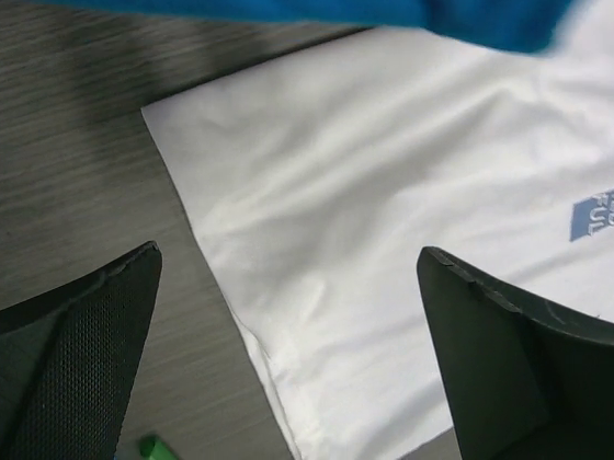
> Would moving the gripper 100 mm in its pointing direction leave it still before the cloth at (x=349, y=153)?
no
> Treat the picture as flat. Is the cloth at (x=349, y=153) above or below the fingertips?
The cloth at (x=349, y=153) appears above the fingertips in the picture.
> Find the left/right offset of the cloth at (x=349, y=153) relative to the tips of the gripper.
The TCP must translate sideways to align with the cloth at (x=349, y=153), by 2.7 cm to the right.
